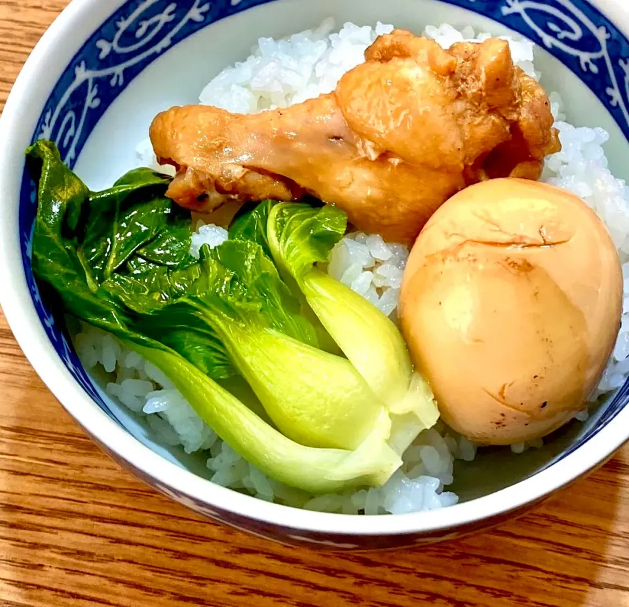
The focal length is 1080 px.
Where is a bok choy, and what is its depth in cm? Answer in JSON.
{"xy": [208, 327], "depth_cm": 22.4}
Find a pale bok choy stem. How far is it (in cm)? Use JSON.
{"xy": [272, 441], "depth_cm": 21.4}
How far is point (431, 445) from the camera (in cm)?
23.2
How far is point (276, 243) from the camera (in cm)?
23.1
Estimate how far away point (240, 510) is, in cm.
19.3
